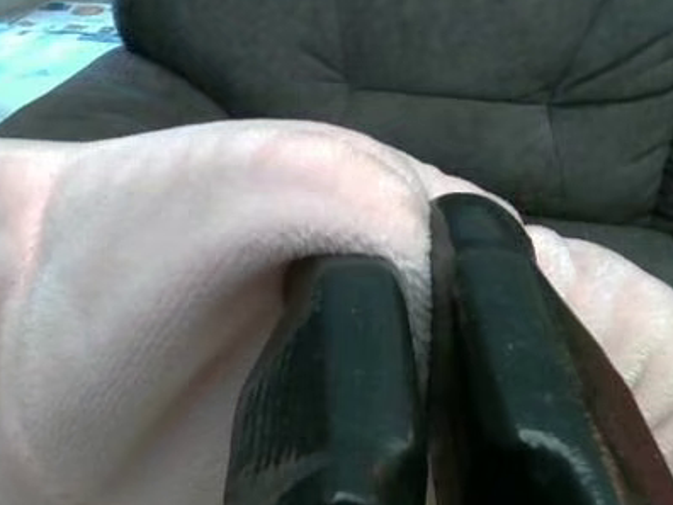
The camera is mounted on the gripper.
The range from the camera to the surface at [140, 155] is 9.8 centimeters.
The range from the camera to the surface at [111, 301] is 8.8 centimeters.
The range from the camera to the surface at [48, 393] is 9.3 centimeters.
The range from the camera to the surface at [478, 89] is 77.5 centimeters.
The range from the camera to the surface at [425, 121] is 78.8 centimeters.
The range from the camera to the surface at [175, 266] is 8.2 centimeters.
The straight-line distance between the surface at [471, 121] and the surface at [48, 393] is 73.7 centimeters.
